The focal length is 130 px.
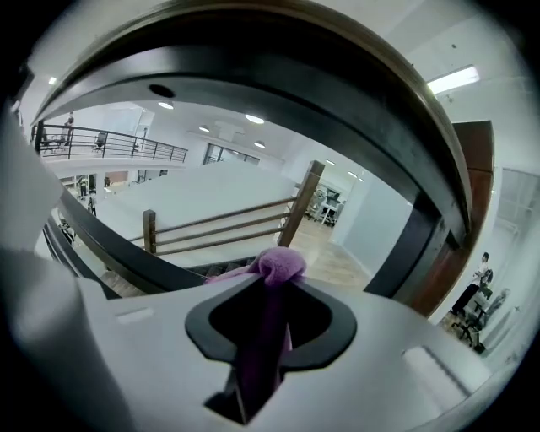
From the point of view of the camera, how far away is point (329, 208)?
15.238 feet

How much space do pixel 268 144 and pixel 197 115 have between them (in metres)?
4.149

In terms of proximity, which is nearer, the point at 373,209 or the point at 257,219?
the point at 257,219

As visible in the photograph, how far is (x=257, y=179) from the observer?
1458 mm

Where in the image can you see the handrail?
[278,92]

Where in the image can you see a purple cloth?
[283, 263]

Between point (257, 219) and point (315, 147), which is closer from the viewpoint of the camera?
point (257, 219)

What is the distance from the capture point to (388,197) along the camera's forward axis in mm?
1954

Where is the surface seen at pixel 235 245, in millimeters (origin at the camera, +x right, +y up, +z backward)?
(-488, -462, -1617)

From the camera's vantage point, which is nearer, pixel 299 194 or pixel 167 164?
pixel 299 194

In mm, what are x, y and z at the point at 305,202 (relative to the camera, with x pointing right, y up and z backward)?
(379, 94, -1421)

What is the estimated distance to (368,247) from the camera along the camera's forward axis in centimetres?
211.4

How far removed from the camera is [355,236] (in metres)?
2.549

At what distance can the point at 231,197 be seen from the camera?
148.4 centimetres

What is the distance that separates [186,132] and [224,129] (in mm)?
2916

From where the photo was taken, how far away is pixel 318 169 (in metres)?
1.332

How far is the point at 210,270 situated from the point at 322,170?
1.835 metres

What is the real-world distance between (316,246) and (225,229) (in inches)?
67.64

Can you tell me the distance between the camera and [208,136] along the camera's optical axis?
5.963m
